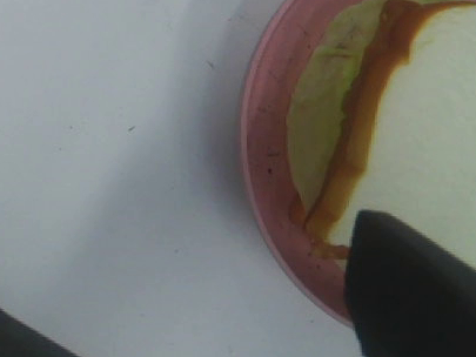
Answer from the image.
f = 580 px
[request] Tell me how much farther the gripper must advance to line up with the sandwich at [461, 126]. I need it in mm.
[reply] 155 mm forward.
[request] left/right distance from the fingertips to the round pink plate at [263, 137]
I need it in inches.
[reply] That's 2.5 in right.
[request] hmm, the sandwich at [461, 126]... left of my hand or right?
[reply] Should be right.
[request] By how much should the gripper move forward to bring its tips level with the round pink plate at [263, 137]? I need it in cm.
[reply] About 18.5 cm, forward only.
